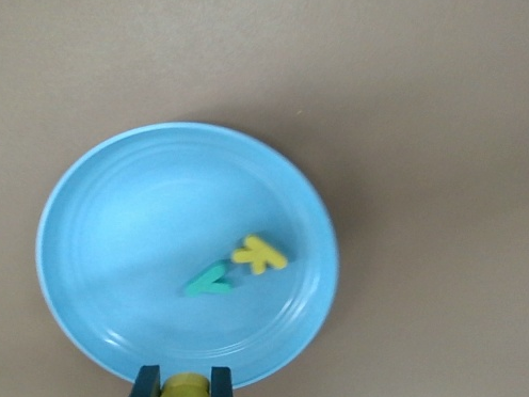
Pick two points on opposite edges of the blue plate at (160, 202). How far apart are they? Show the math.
True size ≈ 19.5 cm
Edges: (36, 244), (337, 262)
Apparent size = √((337 − 36)² + (262 − 244)²) = 302 px
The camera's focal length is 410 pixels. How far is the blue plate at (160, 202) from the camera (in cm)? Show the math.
Distance from the camera = focal length × true size ÷ apparent size = 410 × 19.5 ÷ 302 = 26.5 cm
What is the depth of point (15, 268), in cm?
30.5
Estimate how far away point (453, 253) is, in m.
0.29
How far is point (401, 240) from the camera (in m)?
0.29
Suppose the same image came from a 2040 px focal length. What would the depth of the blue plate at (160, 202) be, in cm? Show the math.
Distance from the camera = focal length × true size ÷ apparent size = 2040 × 19.5 ÷ 302 = 131.7 cm
